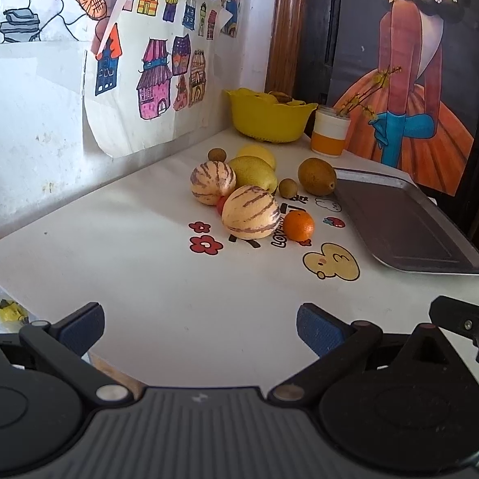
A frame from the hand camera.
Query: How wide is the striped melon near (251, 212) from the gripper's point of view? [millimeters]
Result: Approximately 52 mm.
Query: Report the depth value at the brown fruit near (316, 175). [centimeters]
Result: Approximately 38.7 cm.
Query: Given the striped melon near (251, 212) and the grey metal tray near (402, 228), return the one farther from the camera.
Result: The grey metal tray.
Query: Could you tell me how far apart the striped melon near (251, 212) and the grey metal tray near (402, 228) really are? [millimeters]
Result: Approximately 252 mm.
